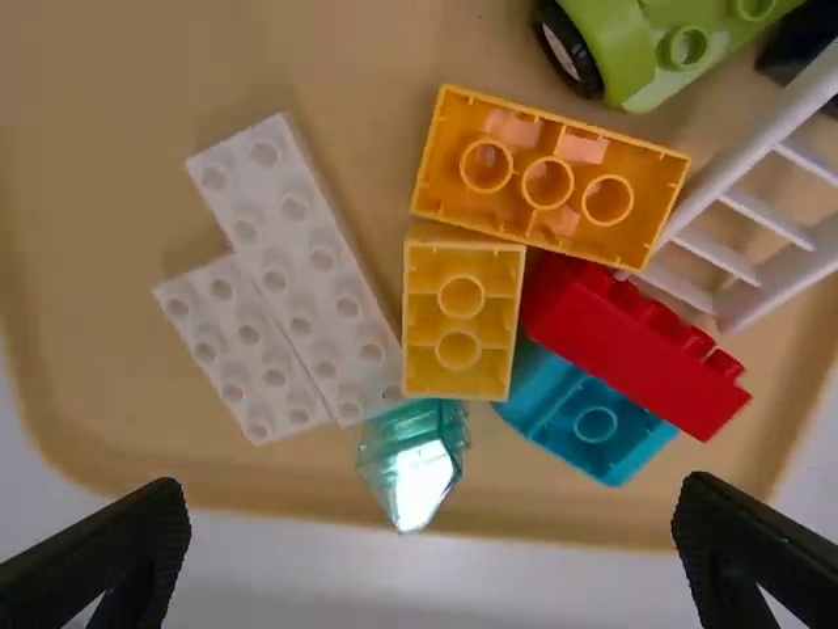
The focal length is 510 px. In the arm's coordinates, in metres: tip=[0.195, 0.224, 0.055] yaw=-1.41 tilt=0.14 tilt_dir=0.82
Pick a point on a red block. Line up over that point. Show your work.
Red block: at (595, 320)
Spot straight below the gripper: (449, 361)
Error right in the image ≈ 0.041 m
Error up in the image ≈ 0.017 m
Image right, in the arm's axes = (cos(yaw), sin(yaw)) = (cos(-1.41), sin(-1.41)) = (0.160, -0.987)
Image up, in the arm's axes = (-sin(yaw), cos(yaw)) = (0.987, 0.160)
Move = error right * image right + error up * image up = 0.041 * (0.160, -0.987) + 0.017 * (0.987, 0.160) = (0.023, -0.038) m
Target = tip + move = (0.195, 0.224) + (0.023, -0.038) = (0.218, 0.186) m
Distance to move = sqrt(0.023^2 + (-0.038)^2) = 0.044 m
Lined up before the move (within 0.02 m)? 0.044 >= 0.02, so no
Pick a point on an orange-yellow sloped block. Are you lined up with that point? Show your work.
Orange-yellow sloped block: at (511, 171)
Spot straight below the gripper: (449, 361)
Error right in the image ≈ 0.016 m
Error up in the image ≈ 0.056 m
Image right, in the arm's axes = (cos(yaw), sin(yaw)) = (cos(-1.41), sin(-1.41)) = (0.160, -0.987)
Image up, in the arm's axes = (-sin(yaw), cos(yaw)) = (0.987, 0.160)
Move = error right * image right + error up * image up = 0.016 * (0.160, -0.987) + 0.056 * (0.987, 0.160) = (0.058, -0.007) m
Target = tip + move = (0.195, 0.224) + (0.058, -0.007) = (0.253, 0.217) m
Distance to move = sqrt(0.058^2 + (-0.007)^2) = 0.058 m
Lined up (within 0.02 m)? 0.058 >= 0.02, so no
